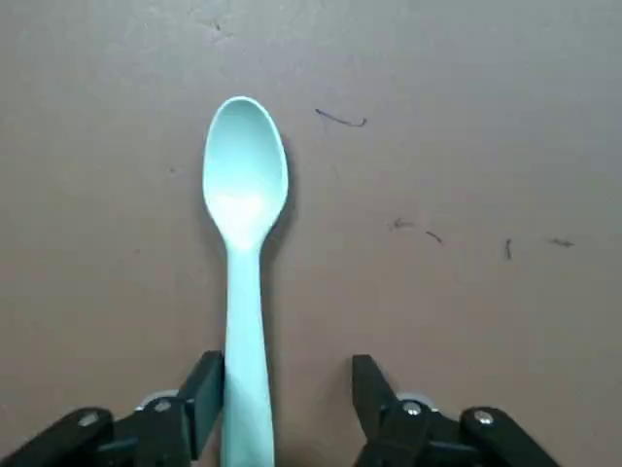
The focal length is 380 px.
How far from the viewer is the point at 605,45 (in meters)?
0.14

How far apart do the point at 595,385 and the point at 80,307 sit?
21.0 cm

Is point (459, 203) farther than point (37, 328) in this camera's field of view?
No

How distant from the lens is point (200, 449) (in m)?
0.12

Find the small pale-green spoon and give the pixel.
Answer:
(245, 186)

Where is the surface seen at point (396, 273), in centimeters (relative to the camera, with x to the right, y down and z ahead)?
(3.3, 1.5, 14.7)

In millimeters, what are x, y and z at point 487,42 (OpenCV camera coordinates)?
(66, -72, 140)

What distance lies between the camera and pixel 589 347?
141 millimetres

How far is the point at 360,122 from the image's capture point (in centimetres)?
14.6

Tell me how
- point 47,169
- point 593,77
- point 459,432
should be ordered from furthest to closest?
1. point 47,169
2. point 593,77
3. point 459,432

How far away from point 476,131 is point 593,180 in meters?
0.05

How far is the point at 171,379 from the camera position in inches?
6.26

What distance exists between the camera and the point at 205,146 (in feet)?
0.50

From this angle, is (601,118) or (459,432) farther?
(601,118)

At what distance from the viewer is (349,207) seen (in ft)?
0.49

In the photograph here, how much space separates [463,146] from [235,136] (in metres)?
0.09

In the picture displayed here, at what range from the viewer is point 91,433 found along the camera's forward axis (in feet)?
0.31

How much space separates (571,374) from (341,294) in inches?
3.63
